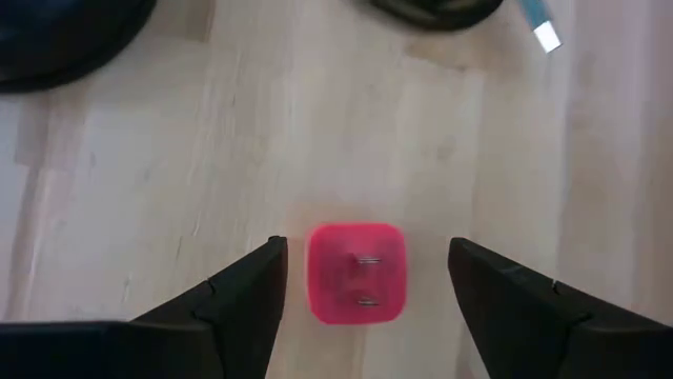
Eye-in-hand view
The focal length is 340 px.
**Question:** Where is the pink cube left-right relative to the gripper fingers, and how far?
**Answer:** 0.4 centimeters to the left

**Question:** How far does the camera sit from the pink cube?
**Answer:** 11.2 centimeters

